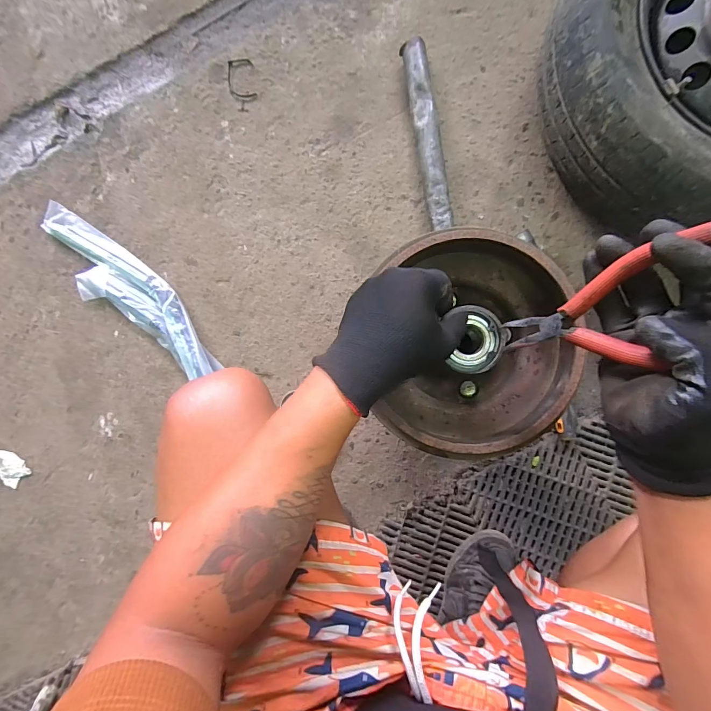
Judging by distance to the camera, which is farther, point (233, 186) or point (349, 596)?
point (233, 186)

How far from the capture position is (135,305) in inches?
25.59

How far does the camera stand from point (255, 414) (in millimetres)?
315

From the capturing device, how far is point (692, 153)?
44.5 centimetres

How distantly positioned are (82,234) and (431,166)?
2.108 ft

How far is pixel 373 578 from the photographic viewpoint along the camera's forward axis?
0.34 metres

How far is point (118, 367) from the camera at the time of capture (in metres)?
0.67

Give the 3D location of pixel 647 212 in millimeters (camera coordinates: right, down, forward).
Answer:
(401, -196, 503)

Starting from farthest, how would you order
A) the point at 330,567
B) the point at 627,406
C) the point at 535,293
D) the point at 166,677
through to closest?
1. the point at 535,293
2. the point at 330,567
3. the point at 627,406
4. the point at 166,677

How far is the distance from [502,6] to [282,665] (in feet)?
3.26

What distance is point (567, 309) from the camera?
0.28 meters

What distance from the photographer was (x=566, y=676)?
302 mm

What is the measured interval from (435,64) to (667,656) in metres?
0.83

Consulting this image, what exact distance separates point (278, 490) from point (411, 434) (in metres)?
0.16

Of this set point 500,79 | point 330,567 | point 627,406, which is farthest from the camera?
point 500,79

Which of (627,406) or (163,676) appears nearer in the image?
(163,676)

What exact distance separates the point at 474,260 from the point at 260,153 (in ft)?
1.59

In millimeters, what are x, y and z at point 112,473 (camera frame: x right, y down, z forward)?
(-440, 213, 662)

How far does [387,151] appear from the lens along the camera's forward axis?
0.66 meters

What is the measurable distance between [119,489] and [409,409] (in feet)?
1.90

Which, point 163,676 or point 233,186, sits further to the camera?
point 233,186

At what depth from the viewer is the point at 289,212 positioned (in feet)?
2.17

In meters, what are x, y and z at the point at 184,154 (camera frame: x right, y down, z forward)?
(-0.319, -0.375, 0.682)
